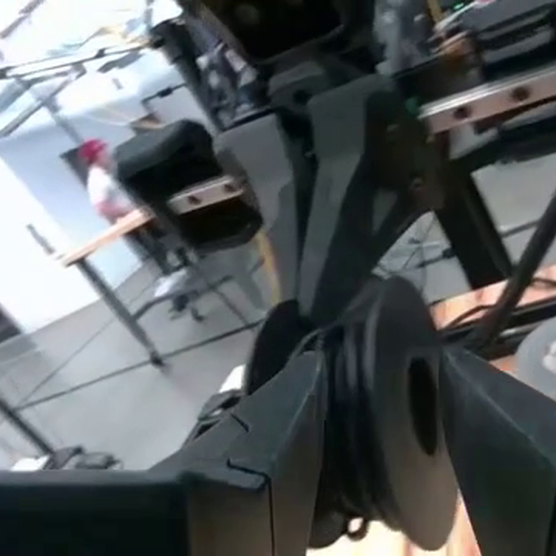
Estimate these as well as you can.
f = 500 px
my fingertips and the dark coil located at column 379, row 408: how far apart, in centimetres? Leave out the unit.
1.0

